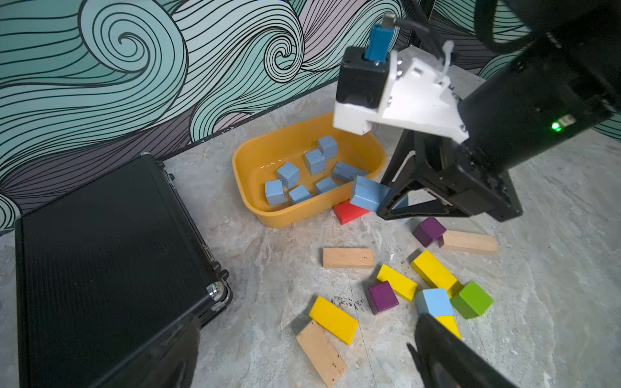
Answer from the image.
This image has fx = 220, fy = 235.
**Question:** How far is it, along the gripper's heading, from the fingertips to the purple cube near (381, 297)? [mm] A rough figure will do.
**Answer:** roughly 133 mm

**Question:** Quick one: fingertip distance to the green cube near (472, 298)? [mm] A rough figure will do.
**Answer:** roughly 283 mm

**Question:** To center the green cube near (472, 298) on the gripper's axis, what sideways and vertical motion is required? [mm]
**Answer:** right 209 mm / down 142 mm

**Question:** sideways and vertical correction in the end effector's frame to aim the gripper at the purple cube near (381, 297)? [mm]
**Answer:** right 96 mm / down 146 mm

